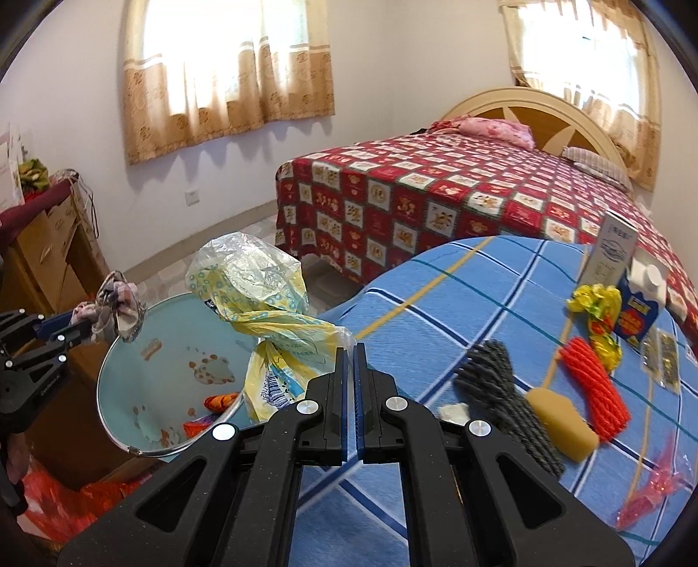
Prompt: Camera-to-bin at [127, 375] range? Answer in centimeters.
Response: It's about 24.7 cm away.

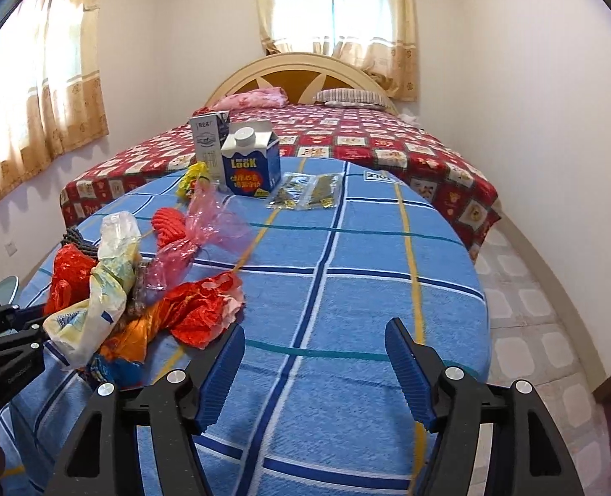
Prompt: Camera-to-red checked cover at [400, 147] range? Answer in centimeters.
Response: It's about 62.5 cm away.

